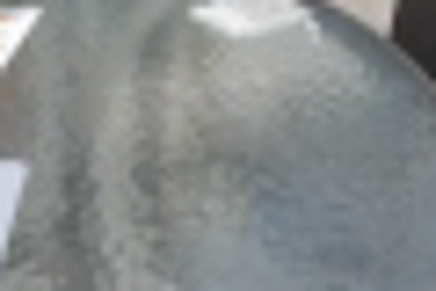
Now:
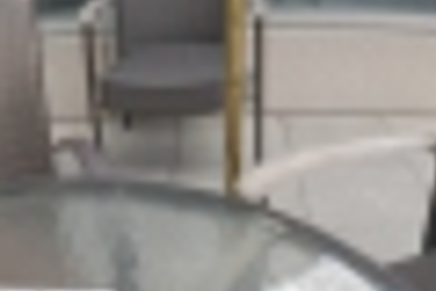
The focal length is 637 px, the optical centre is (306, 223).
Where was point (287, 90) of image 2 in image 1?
out of view
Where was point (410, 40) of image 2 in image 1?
out of view
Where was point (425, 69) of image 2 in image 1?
out of view
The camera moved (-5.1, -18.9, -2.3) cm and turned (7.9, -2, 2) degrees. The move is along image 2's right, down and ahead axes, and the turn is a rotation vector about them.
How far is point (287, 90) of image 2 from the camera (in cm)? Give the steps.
Match in image 1: out of view, so can't triangulate
Depth ≈ 295.1 cm
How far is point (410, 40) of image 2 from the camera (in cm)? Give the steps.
Match in image 1: out of view, so can't triangulate
Depth ≈ 290.3 cm
